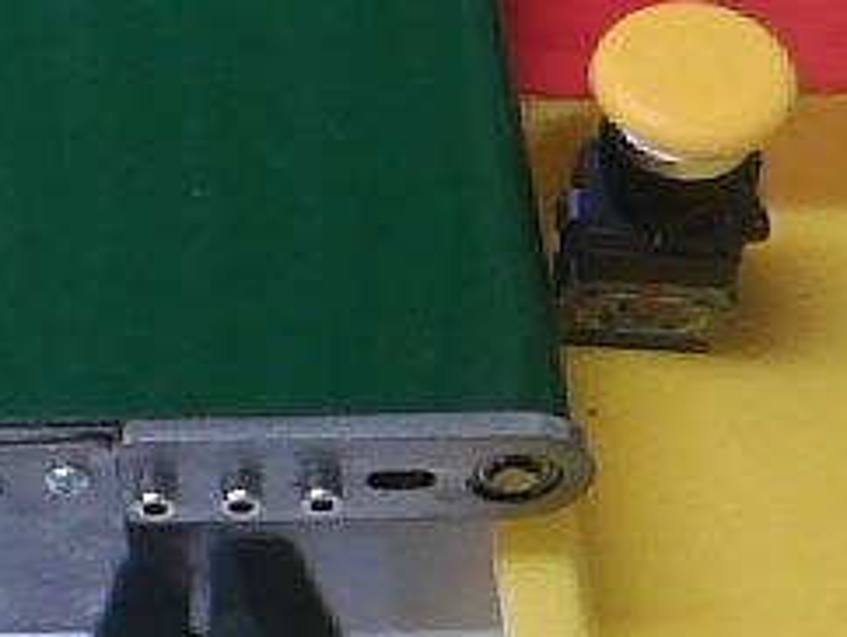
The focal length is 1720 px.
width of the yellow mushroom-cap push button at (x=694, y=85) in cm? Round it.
4
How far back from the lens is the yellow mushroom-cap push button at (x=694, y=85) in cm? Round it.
32
